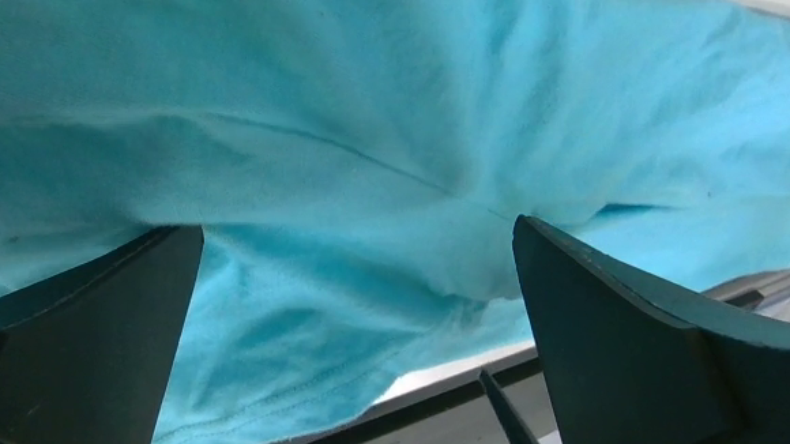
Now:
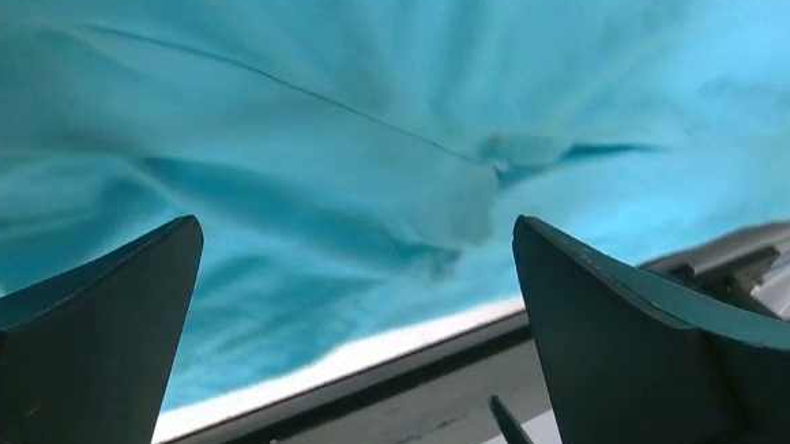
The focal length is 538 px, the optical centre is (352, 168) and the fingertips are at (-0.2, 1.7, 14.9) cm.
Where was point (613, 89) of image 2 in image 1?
[655, 160]
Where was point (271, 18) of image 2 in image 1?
[372, 102]
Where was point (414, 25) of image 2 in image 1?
[495, 105]
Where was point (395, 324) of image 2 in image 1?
[421, 368]
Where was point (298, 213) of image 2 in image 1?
[354, 271]
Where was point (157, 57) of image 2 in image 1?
[266, 141]
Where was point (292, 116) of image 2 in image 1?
[373, 189]
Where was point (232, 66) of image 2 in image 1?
[330, 146]
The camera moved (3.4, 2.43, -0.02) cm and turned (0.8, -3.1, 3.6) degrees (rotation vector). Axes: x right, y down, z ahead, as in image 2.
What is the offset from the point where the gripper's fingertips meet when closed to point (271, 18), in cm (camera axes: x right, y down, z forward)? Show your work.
Match in image 1: (372, 102)
Lens distortion: small
With the camera's turn undone = (372, 102) rotated by (-0.8, 3.1, -3.6) degrees = (397, 107)
Disparity in x = 397 − 271 = 126 px
Pixels from centre = 397 − 352 = 45 px
Depth = (focal length × move right − pixels from centre × move ahead) / disparity = (538 × 3.4 − 45 × (-0.02)) / 126 = (1829.2 − (-0.9)) / 126 = 1830.1 / 126 = 14.5 cm
Right of the camera = (x − centre x) × depth / focal length = (271 − 352) × 14.5 / 538 = -2.2 cm
Down from the camera = (y − centre y) × depth / focal length = (18 − 168) × 14.5 / 538 = -4.0 cm
From the fingertips = (right, down, depth) − fingertips = (-2.2, -4.0, 14.5) − (-0.2, 1.7, 14.9) = (-2.0, -5.7, -0.4) cm
Between the fingers? no
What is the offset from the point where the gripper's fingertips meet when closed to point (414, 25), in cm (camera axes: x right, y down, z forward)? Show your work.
Match in image 1: (495, 105)
Lens distortion: small
With the camera's turn undone = (495, 105) rotated by (-0.8, 3.1, -3.6) degrees = (522, 102)
Disparity in x = 522 − 414 = 108 px
Pixels from centre = 522 − 352 = 170 px
Depth = (focal length × move right − pixels from centre × move ahead) / disparity = (538 × 3.4 − 170 × (-0.02)) / 108 = (1829.2 − (-3.4)) / 108 = 1832.6 / 108 = 17.0 cm
Right of the camera = (x − centre x) × depth / focal length = (414 − 352) × 17.0 / 538 = 2.0 cm
Down from the camera = (y − centre y) × depth / focal length = (25 − 168) × 17.0 / 538 = -4.5 cm
From the fingertips = (right, down, depth) − fingertips = (2.0, -4.5, 17.0) − (-0.2, 1.7, 14.9) = (2.2, -6.2, 2.1) cm
Between the fingers? no
